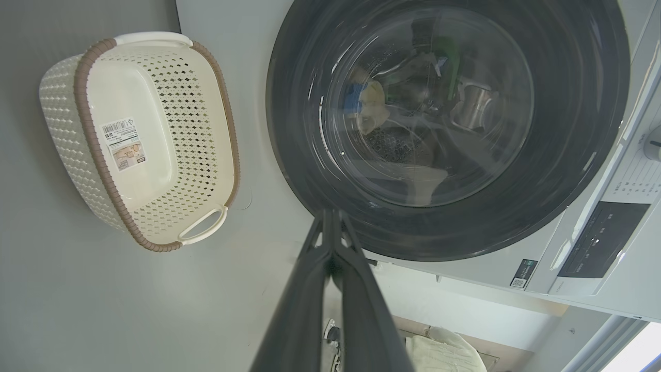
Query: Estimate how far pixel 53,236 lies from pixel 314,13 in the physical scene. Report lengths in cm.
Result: 49.8 centimetres
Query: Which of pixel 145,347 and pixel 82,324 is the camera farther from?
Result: pixel 145,347
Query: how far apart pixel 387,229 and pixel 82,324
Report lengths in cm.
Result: 54.0 centimetres
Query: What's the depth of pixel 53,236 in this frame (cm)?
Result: 35.0 centimetres
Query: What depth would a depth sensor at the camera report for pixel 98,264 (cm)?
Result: 41.4 centimetres
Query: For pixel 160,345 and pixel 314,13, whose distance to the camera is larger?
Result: pixel 160,345
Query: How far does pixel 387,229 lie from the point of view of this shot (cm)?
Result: 44.9 centimetres
